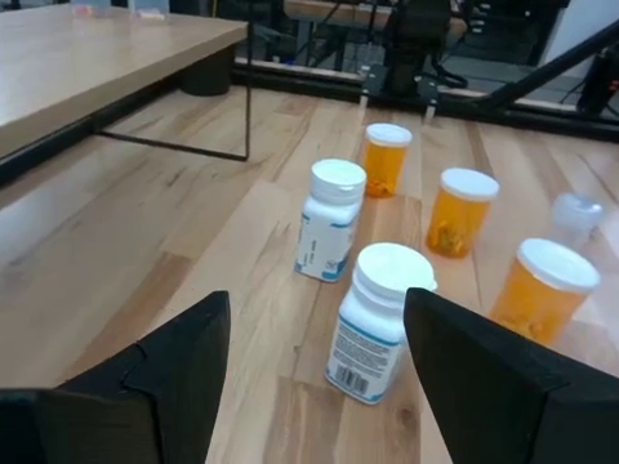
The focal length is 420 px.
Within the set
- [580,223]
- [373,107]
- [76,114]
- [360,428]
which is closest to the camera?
[76,114]

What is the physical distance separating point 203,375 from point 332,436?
6.74 inches

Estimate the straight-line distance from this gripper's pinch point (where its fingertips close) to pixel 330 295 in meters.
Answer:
0.209

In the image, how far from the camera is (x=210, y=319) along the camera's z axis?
0.275 feet

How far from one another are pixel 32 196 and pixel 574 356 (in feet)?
1.534

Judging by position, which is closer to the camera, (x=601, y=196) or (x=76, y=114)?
(x=76, y=114)

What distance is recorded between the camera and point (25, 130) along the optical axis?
0.553ft

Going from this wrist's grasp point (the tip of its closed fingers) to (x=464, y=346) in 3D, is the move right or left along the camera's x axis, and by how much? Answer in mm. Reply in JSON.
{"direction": "right", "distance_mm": 27}

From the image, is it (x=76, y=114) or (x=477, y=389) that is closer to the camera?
(x=477, y=389)

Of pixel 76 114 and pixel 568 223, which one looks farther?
pixel 568 223

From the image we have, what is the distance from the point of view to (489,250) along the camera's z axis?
1.283 ft

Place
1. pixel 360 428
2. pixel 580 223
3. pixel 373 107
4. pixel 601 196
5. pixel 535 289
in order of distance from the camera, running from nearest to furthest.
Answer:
pixel 360 428, pixel 535 289, pixel 580 223, pixel 601 196, pixel 373 107

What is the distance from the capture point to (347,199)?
0.293m

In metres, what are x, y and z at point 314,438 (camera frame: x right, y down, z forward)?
(0.002, 0.111, 0.222)

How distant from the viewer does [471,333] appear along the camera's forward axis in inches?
3.14

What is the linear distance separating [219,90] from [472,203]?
1.594 feet

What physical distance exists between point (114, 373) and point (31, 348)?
0.776 ft

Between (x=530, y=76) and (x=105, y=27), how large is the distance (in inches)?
24.32

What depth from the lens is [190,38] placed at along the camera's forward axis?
0.321 meters

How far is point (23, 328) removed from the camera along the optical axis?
10.03 inches

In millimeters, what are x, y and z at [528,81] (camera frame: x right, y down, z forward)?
(338, -234, 673)

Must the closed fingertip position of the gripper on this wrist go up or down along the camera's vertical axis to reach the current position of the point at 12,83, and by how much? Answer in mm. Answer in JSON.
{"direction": "up", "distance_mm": 96}

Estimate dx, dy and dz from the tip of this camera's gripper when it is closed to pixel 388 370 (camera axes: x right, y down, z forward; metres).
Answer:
(0.040, 0.054, 0.116)

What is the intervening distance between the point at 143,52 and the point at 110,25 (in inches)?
4.01

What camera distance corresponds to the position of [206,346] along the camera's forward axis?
8.0cm

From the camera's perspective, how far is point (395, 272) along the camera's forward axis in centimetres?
21.2

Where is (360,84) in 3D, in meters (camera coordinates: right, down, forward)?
(0.087, -0.257, 0.736)
